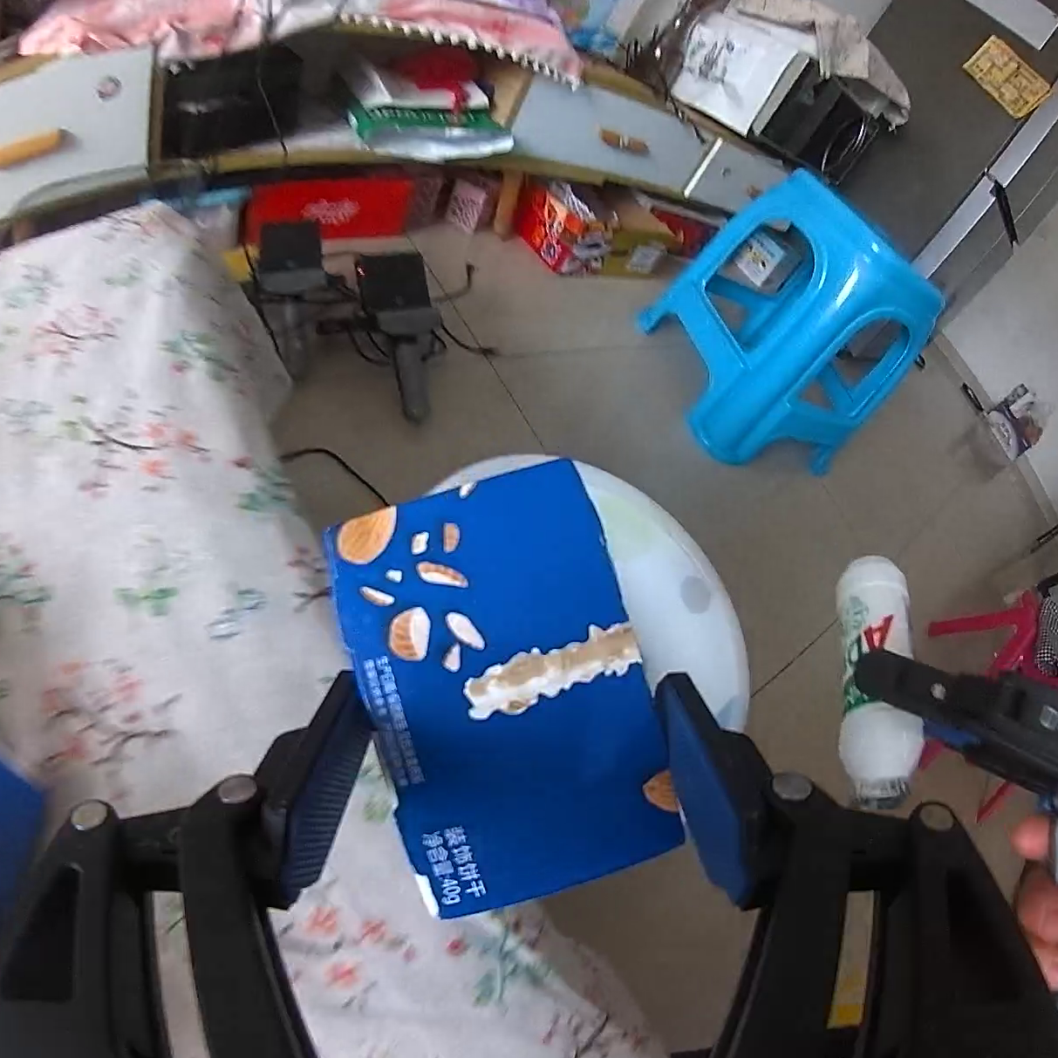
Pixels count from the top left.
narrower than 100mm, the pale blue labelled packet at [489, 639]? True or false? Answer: true
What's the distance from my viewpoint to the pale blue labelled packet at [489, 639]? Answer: 107mm
